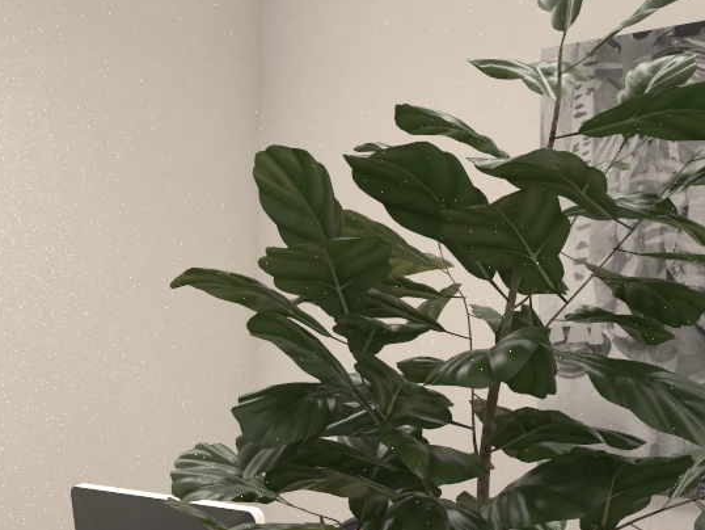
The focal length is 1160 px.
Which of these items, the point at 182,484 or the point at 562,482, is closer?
the point at 562,482

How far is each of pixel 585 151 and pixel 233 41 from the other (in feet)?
4.28

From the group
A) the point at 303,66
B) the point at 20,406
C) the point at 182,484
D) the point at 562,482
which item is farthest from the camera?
the point at 303,66

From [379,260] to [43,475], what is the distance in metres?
2.68

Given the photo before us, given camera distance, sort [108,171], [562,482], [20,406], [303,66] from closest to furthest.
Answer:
[562,482] < [20,406] < [108,171] < [303,66]

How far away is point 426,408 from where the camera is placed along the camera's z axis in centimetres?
74

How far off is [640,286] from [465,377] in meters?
0.20

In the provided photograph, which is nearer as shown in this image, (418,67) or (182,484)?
(182,484)

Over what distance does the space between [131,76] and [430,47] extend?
90cm

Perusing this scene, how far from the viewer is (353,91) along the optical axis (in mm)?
3706

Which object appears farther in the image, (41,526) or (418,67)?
(418,67)

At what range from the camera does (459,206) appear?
2.51 ft

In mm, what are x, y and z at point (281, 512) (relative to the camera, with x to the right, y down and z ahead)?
(-234, 810, 3774)

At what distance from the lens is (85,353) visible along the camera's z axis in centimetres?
331

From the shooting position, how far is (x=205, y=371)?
369cm

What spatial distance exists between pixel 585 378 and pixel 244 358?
122 cm

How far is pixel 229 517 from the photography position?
76.2 inches

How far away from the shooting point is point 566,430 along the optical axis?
0.76 m

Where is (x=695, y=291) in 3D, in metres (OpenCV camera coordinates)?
(0.23, 0.02, 0.79)

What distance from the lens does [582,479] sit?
0.70 meters

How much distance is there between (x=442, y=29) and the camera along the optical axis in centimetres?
352

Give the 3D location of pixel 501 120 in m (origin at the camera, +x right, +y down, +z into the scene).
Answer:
(0.42, -0.41, 3.37)

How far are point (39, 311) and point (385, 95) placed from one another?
1250mm
